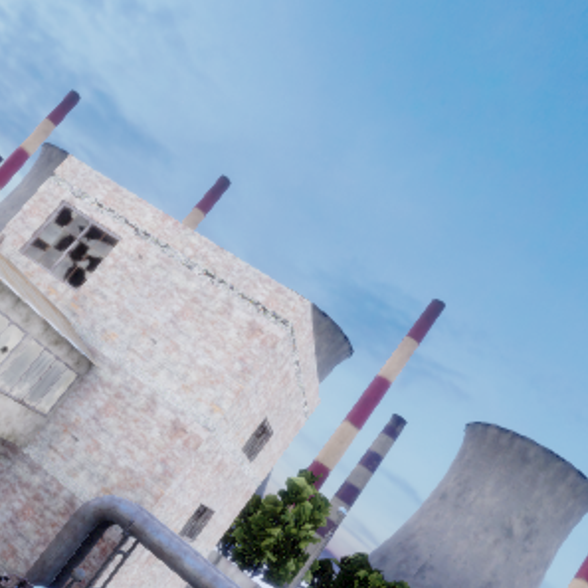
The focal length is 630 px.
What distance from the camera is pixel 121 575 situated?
16476 millimetres

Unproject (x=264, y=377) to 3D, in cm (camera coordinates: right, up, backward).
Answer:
(-95, -251, -1812)

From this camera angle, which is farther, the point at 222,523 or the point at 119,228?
the point at 222,523

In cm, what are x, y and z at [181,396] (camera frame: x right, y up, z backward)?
(-319, -292, -1702)

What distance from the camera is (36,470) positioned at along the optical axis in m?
16.4

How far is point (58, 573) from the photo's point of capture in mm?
13427

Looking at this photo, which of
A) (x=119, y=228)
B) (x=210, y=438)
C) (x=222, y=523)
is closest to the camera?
(x=210, y=438)

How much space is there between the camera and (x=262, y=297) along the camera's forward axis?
18156 millimetres

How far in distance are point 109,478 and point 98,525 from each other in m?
1.90

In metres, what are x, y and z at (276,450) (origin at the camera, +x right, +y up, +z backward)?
(-0.83, -6.47, -25.12)

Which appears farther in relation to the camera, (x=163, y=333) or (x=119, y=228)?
(x=119, y=228)

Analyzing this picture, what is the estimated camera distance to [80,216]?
2203 centimetres

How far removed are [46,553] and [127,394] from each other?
495 cm

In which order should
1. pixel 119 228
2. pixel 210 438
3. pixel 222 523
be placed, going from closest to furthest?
pixel 210 438, pixel 119 228, pixel 222 523

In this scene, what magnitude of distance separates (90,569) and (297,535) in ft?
85.0

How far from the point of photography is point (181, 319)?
18036mm

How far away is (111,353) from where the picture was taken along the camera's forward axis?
58.1 feet

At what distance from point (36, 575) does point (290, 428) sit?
13.2 meters

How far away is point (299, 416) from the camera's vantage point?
25.5 m

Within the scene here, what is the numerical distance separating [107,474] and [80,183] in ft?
31.2

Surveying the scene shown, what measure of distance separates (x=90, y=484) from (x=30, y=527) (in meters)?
1.94

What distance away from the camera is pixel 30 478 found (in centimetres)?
1627
